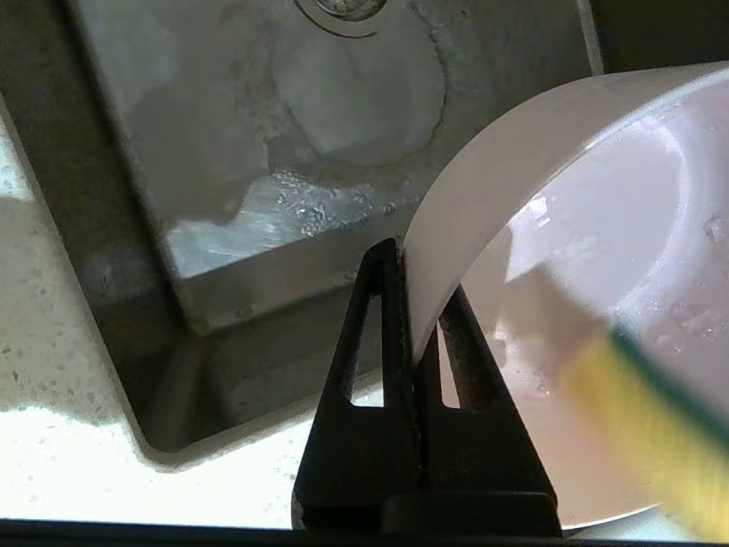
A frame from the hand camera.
Question: What's the distance to the surface at (x=197, y=348) from the camera position? Reply in plain English.
Answer: Judging by eye, the surface at (x=197, y=348) is 0.408 m from the camera.

Question: How much distance lies between the surface at (x=197, y=348) and the surface at (x=175, y=473), point to point? Reply in plain English.
Answer: The surface at (x=197, y=348) and the surface at (x=175, y=473) sit about 0.182 m from each other.

Question: Estimate the real-world distance between the surface at (x=26, y=172) and the surface at (x=149, y=511). Reply in plain English.
Answer: The segment joining the surface at (x=26, y=172) and the surface at (x=149, y=511) has a length of 0.167 m.

Question: Could you check if the surface at (x=26, y=172) is closer to the camera than 0.09 m? True or false?
Answer: false

